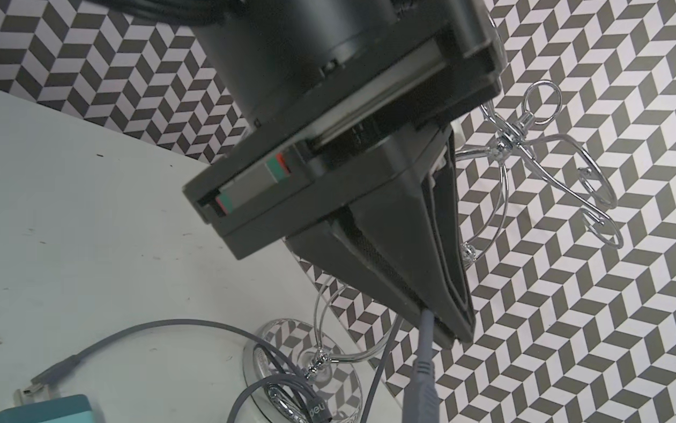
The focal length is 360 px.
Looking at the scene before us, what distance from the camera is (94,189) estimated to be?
0.452 m

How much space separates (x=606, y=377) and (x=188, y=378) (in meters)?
0.442

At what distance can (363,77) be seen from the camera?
0.089m

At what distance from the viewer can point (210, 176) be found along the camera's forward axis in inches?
4.57

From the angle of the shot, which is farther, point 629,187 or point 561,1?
point 561,1

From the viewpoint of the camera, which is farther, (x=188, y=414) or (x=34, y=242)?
(x=34, y=242)

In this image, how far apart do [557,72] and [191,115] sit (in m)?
0.559

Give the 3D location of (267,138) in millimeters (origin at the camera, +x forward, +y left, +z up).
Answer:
(103, 18, 18)

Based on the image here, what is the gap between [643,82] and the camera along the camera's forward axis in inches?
16.37

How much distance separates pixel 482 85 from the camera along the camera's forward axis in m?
0.093

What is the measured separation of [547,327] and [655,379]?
115 mm

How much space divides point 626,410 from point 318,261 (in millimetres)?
439

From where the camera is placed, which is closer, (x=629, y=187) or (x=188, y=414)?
(x=188, y=414)

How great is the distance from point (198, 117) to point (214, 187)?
1.925ft

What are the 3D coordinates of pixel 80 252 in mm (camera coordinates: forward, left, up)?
(365, 241, -38)

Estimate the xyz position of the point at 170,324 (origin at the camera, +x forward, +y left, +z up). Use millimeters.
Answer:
(360, 161, -105)

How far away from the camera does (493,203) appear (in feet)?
1.557

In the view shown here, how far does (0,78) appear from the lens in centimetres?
47.4

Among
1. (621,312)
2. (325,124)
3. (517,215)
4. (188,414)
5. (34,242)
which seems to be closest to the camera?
(325,124)

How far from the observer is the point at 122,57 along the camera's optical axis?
0.538 metres

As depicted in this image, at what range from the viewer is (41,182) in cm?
40.3

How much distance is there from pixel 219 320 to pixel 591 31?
1.876 feet

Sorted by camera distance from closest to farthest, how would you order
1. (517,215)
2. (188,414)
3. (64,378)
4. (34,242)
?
(64,378) → (188,414) → (34,242) → (517,215)
